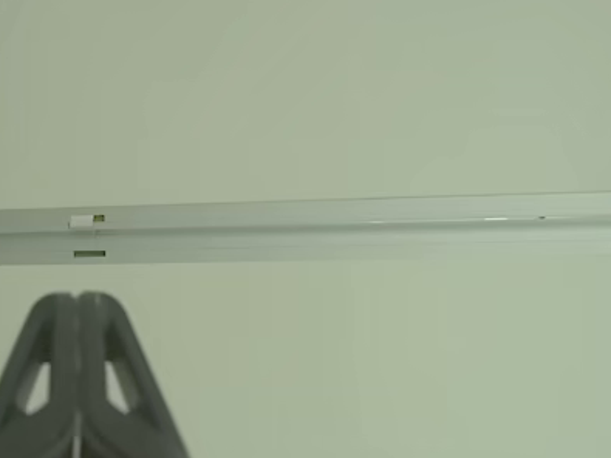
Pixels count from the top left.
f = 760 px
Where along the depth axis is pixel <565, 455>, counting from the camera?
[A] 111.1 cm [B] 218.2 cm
A
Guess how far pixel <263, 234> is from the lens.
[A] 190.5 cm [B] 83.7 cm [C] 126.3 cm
B
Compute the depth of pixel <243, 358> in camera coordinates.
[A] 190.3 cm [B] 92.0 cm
B
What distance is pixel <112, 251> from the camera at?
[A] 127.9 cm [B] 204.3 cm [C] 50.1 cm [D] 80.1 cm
D
